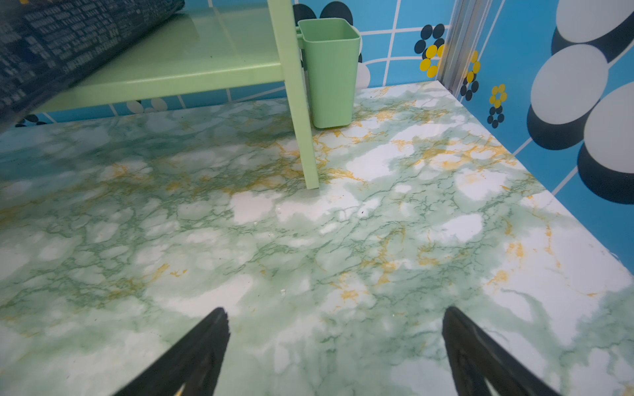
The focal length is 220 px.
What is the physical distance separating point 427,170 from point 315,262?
0.160 metres

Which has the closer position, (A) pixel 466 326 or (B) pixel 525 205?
(A) pixel 466 326

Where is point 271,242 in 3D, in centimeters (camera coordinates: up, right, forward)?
(-4.4, -5.8, 20.3)

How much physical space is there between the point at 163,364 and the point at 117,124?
1.412 ft

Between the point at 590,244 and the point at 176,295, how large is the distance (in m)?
0.349

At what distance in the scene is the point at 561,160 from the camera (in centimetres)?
26.5

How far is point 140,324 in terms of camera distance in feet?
0.536

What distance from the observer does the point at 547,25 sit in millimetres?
264

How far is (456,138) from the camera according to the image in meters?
0.290

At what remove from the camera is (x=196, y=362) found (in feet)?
0.249

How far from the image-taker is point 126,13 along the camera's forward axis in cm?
16.6

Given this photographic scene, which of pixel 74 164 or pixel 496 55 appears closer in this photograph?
pixel 74 164

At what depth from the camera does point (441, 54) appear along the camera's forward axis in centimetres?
40.8

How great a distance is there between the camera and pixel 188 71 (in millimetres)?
140

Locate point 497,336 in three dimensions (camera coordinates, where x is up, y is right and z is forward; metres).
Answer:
(-0.093, 0.110, 0.151)

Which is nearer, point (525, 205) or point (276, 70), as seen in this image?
point (276, 70)

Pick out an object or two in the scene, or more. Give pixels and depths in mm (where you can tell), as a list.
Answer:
- green cup (331,68): 243 mm
- dark pack (68,41)

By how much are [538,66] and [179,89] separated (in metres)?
0.394
